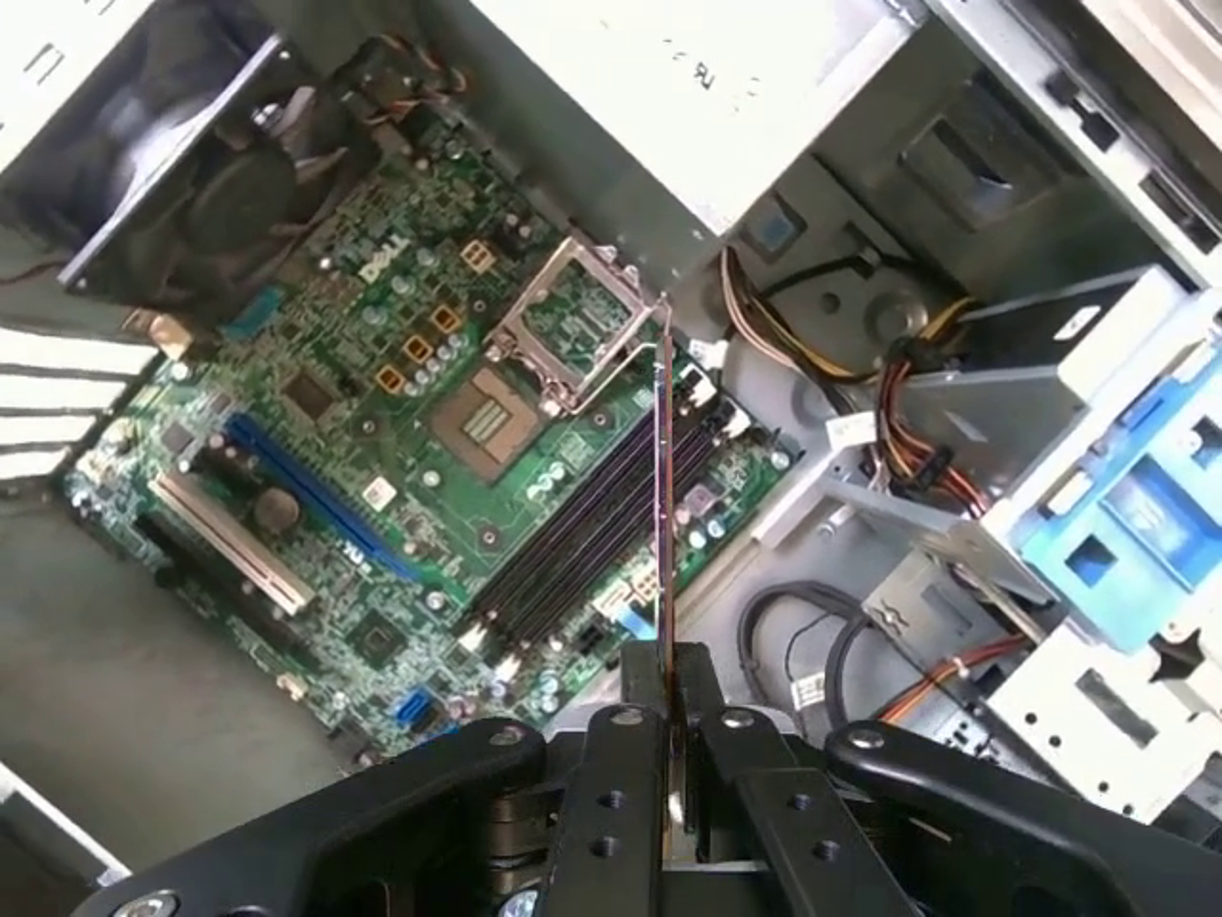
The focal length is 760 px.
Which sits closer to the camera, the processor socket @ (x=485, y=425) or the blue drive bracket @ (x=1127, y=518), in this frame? the blue drive bracket
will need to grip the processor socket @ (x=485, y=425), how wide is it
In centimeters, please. about 4.0 centimeters
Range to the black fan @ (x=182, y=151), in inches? about 7.8 inches
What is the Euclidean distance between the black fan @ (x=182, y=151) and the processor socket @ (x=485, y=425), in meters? about 0.170 meters
